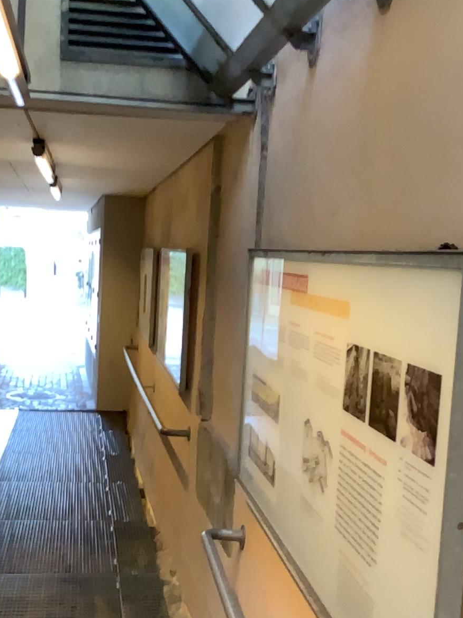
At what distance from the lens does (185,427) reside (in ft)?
16.1

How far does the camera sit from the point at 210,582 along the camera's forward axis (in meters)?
4.03

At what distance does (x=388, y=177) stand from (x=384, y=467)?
0.66 meters

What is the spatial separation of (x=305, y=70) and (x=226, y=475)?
6.73ft

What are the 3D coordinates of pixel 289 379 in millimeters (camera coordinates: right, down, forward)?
(171, 210, 2485)

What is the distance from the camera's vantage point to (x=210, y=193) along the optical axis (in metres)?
4.86

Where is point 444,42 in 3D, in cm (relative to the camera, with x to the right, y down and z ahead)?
(41, -51, 165)

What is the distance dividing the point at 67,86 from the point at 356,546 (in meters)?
2.60

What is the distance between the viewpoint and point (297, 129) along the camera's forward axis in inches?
107

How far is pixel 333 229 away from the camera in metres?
2.32

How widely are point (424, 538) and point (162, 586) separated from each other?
3.56 metres

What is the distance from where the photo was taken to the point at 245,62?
3.06 meters

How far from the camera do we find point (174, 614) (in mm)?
4434

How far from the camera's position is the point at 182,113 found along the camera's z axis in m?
3.82

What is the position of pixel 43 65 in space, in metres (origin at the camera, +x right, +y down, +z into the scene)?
(-0.81, -1.04, 3.60)

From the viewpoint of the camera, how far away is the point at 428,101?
1.72m
